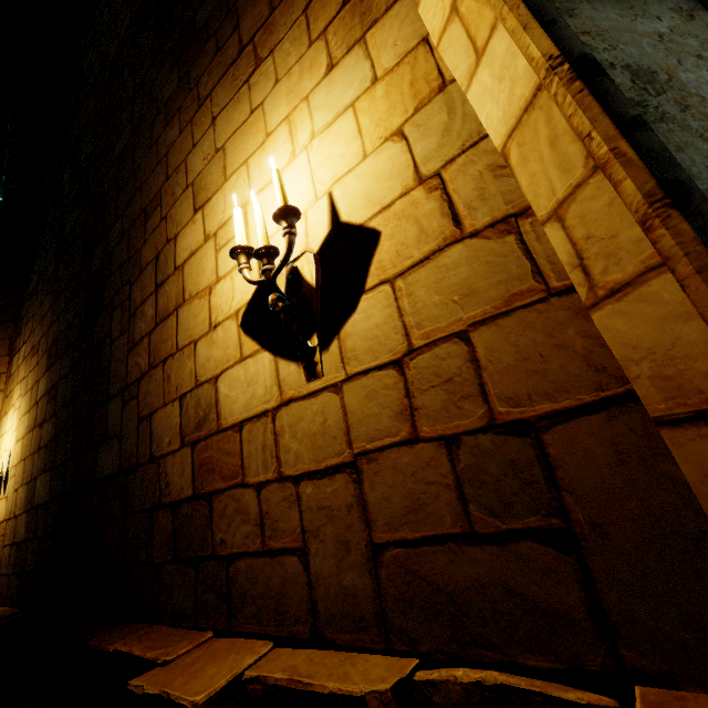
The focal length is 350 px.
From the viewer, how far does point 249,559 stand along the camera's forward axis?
172cm

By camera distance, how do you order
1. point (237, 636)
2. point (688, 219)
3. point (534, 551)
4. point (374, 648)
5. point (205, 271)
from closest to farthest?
1. point (688, 219)
2. point (534, 551)
3. point (374, 648)
4. point (237, 636)
5. point (205, 271)

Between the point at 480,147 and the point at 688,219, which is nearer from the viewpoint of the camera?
the point at 688,219

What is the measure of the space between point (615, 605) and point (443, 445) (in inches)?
22.7

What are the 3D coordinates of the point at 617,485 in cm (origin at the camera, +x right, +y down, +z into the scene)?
(68, 34, 91)

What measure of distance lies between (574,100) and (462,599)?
4.72 ft

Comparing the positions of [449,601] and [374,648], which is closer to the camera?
[449,601]

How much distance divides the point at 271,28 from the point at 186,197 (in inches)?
51.5

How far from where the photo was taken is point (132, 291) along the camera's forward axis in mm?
3244

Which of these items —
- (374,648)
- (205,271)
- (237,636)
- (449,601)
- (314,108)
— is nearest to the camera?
(449,601)

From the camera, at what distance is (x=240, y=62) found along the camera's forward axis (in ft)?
8.57

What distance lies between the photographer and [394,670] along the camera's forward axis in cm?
112

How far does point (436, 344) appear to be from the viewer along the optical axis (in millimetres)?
1292

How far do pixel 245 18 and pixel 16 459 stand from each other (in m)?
5.91

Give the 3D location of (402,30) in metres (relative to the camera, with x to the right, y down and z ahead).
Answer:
(0.22, -1.50, 1.65)

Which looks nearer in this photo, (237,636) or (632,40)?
(632,40)

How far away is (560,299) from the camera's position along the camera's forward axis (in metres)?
1.07

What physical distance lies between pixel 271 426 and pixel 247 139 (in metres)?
1.92

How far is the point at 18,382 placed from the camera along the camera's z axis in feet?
18.2

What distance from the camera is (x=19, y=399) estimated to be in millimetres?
5324

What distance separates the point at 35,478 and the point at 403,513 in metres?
4.86

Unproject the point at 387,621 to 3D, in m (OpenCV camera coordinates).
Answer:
(0.12, 0.93, 1.23)

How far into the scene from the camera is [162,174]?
10.6ft
